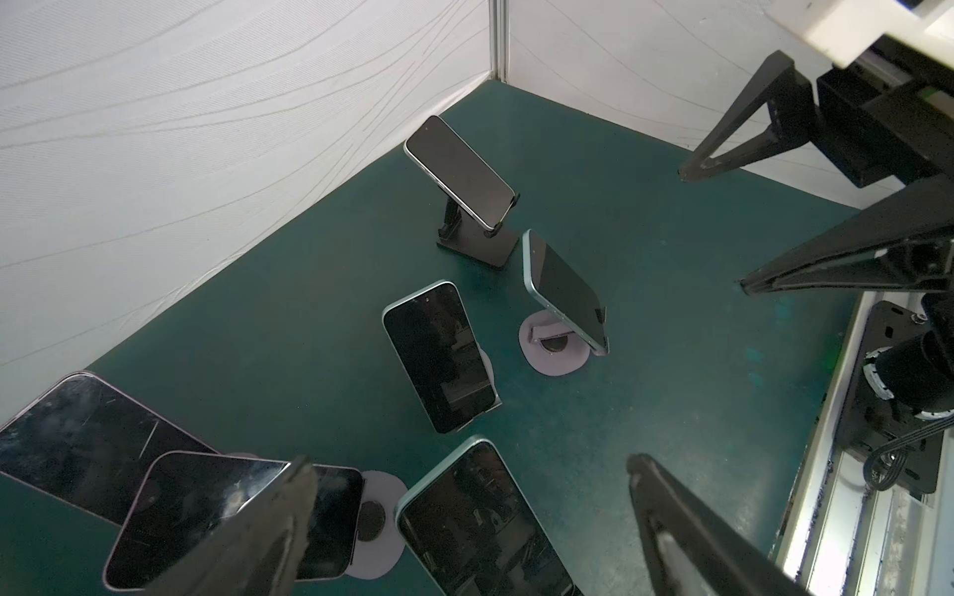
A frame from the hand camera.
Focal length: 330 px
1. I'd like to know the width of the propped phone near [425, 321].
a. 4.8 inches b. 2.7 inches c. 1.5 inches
b
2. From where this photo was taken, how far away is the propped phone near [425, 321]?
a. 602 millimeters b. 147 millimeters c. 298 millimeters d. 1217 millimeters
c
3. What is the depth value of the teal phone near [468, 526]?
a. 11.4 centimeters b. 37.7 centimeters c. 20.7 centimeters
c
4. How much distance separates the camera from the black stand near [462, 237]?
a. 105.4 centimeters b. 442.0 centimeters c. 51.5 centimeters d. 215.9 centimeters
c
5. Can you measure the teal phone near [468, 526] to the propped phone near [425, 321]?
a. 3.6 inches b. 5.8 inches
b
